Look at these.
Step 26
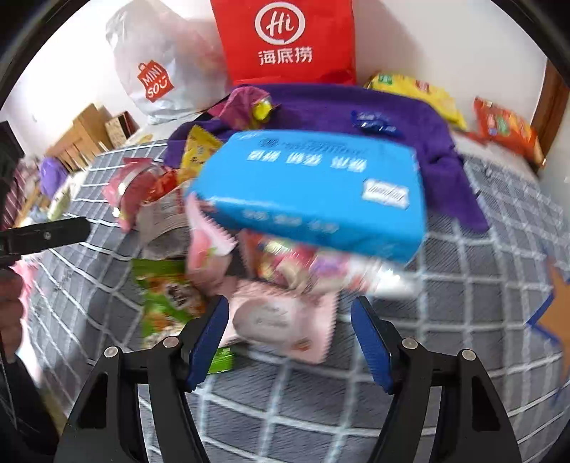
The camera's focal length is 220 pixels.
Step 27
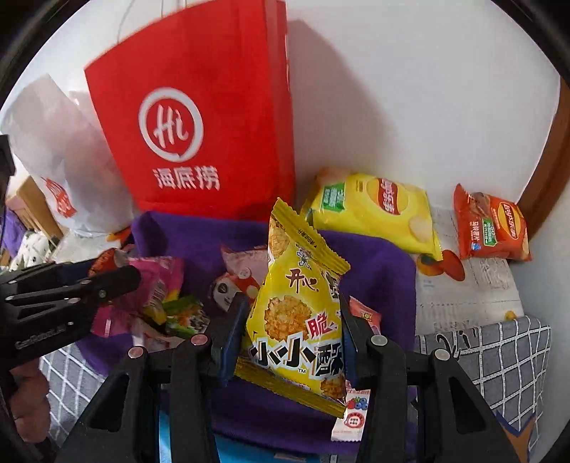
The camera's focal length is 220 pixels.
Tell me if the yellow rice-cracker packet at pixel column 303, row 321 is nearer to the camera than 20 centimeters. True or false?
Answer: True.
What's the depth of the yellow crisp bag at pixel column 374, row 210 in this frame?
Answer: Approx. 24.6 centimeters.
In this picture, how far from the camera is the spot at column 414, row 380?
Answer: Approx. 6.1 centimeters.
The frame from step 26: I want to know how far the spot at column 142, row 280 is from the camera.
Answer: Approx. 10.2 centimeters.
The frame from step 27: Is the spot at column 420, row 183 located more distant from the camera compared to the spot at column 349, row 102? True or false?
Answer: True.
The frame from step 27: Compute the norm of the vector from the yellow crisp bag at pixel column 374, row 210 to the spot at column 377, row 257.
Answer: Approx. 6.3 centimeters.
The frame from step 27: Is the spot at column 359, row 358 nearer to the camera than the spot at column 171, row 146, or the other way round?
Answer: The spot at column 359, row 358.
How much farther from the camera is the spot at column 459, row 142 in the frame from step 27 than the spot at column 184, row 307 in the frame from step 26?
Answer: 11.3 centimeters.
